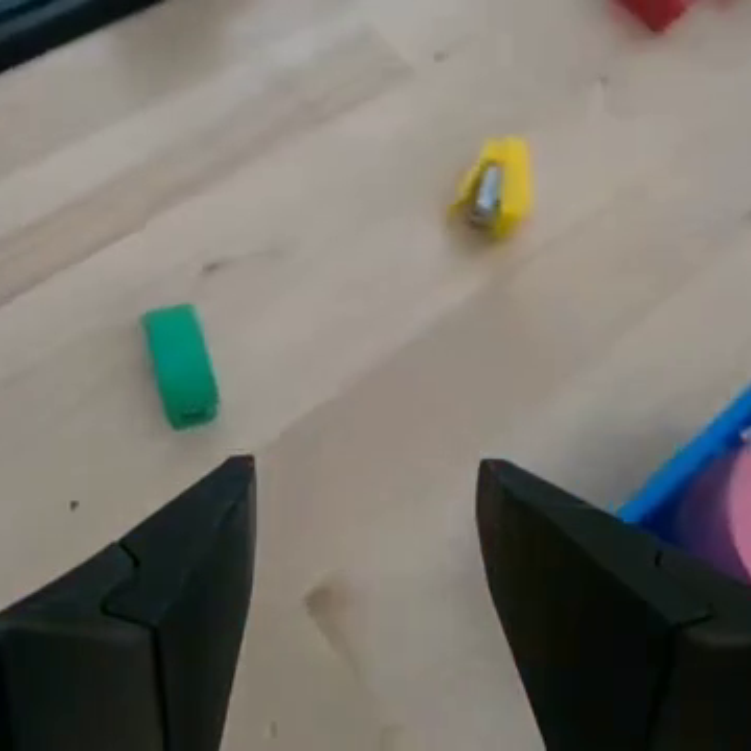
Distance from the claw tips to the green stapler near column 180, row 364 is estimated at 4.6 inches.
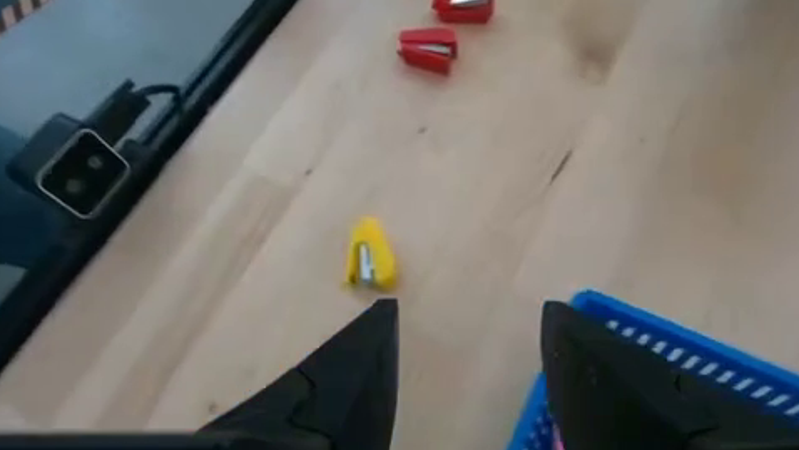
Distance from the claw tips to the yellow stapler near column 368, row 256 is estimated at 7.5 inches.
